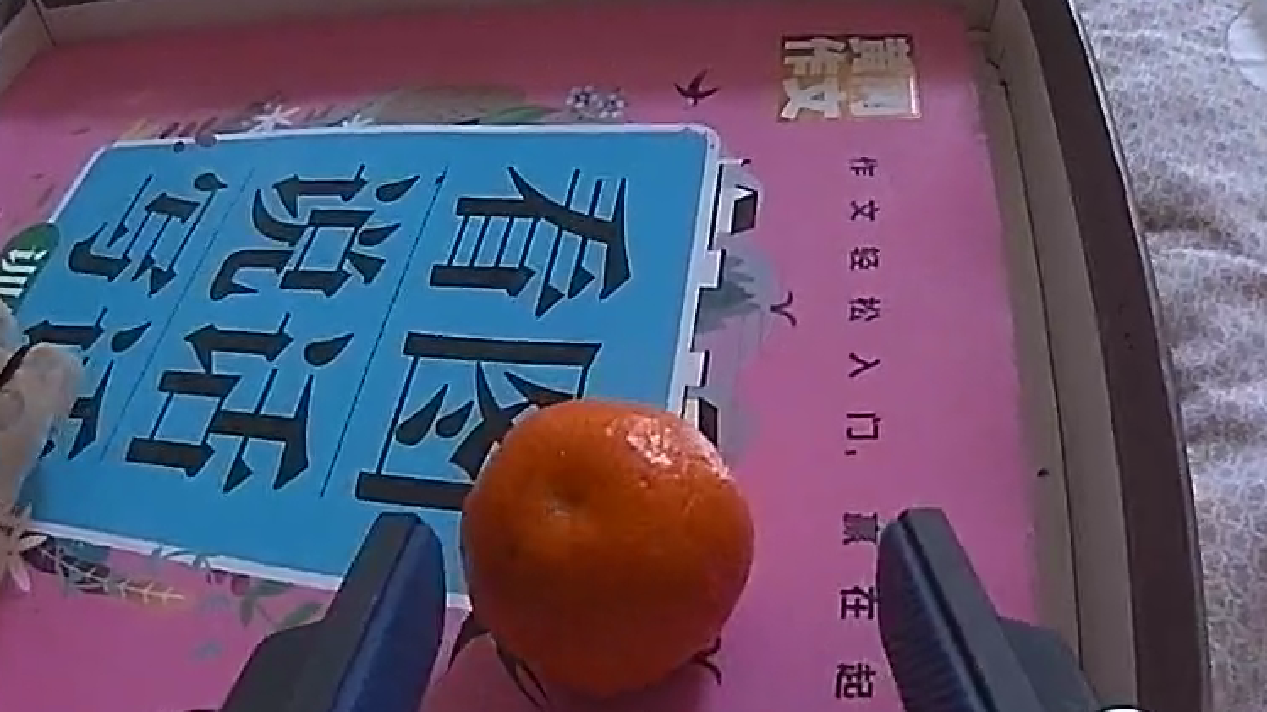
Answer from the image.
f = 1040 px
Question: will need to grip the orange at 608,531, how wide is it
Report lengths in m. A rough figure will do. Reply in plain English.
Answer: The span of the orange at 608,531 from edge to edge is 0.04 meters.

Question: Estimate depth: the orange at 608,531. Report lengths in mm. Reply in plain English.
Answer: The camera is separated from the orange at 608,531 by 127 millimeters.

